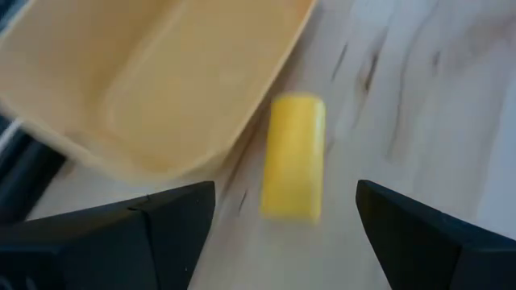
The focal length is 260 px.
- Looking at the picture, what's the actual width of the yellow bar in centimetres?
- Probably around 2.7 cm.
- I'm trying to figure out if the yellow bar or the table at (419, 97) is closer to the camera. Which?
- That would be the yellow bar.
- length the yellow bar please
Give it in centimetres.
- Roughly 6.0 cm at its longest.
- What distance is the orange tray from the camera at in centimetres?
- About 16.0 cm.
